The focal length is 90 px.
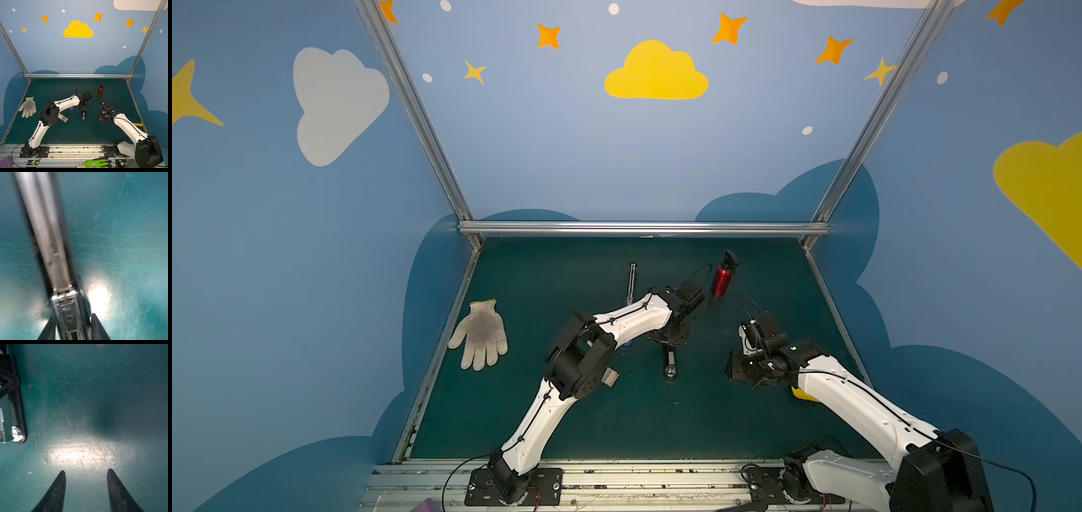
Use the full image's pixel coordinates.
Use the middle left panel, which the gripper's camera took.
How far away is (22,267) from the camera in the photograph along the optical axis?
7.8cm

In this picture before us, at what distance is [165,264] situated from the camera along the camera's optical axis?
10.3cm

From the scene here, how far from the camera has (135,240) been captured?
0.093 meters

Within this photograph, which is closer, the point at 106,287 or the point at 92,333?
the point at 92,333

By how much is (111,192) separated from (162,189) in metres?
0.043

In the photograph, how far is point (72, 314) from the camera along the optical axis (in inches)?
3.01

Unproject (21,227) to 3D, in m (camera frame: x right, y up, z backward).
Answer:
(-0.052, 0.022, -0.073)

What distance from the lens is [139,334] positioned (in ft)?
0.370

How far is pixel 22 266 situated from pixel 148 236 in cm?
11.6

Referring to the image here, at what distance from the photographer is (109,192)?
0.271ft

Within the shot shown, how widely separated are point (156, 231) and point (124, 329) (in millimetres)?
102

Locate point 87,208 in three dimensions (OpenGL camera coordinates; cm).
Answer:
(0.2, 3.6, -8.1)

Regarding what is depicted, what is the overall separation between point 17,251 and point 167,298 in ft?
0.520

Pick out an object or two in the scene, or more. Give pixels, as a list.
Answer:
- opened black-and-silver metal stapler (56, 259)

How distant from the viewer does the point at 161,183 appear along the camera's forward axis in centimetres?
8.9

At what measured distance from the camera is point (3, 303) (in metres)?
0.079
